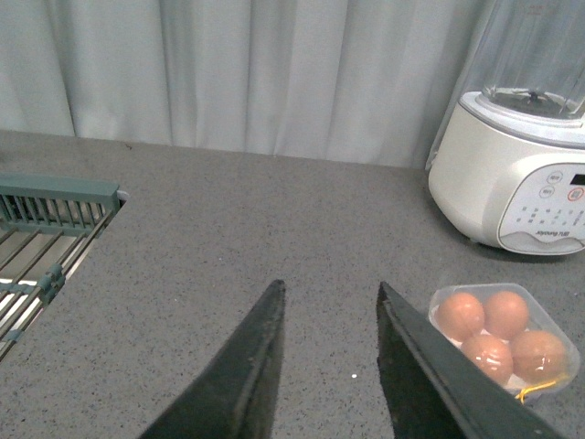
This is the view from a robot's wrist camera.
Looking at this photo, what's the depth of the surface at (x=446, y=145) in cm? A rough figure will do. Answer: 53 centimetres.
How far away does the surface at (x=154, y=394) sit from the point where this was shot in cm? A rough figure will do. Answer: 30 centimetres.
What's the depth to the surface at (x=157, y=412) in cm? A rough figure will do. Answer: 29 centimetres.
